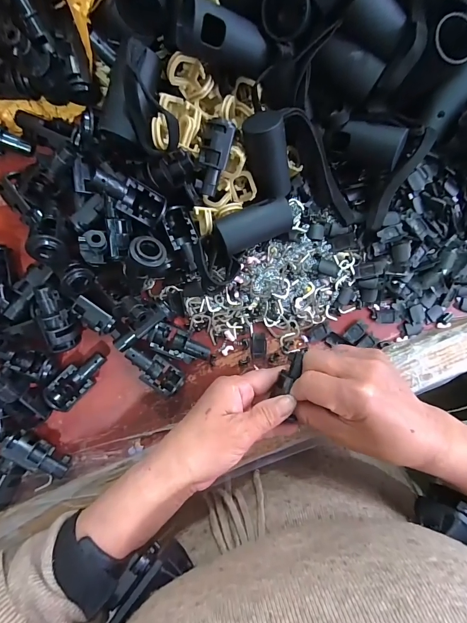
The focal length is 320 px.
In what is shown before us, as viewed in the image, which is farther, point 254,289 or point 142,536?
point 254,289

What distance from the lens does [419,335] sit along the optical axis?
30.9 centimetres

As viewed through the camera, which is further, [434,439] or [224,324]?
[224,324]

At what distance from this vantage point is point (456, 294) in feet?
1.03

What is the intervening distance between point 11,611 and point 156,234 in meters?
0.26

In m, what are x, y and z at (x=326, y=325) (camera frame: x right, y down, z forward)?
(0.087, 0.013, 0.298)

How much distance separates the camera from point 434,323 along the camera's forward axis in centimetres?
31.3

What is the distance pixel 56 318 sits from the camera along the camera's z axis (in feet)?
0.80

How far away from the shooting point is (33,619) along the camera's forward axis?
0.593 ft

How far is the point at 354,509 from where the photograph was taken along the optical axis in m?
0.24

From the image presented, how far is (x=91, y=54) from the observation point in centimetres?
23.1

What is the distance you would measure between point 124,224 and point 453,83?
0.28 meters

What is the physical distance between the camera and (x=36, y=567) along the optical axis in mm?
189

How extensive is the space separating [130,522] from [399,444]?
0.18m

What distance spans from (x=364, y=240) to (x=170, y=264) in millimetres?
174

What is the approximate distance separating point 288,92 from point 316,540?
320 millimetres

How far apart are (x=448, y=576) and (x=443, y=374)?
18.2 cm

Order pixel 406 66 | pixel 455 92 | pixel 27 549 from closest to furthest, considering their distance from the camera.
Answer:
pixel 27 549, pixel 406 66, pixel 455 92

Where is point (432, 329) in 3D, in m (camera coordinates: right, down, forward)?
(0.195, 0.018, 0.312)

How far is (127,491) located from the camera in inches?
8.10

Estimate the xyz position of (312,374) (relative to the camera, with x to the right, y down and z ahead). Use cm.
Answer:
(5.5, 4.5, 22.3)

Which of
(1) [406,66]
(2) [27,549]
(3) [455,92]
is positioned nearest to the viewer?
(2) [27,549]
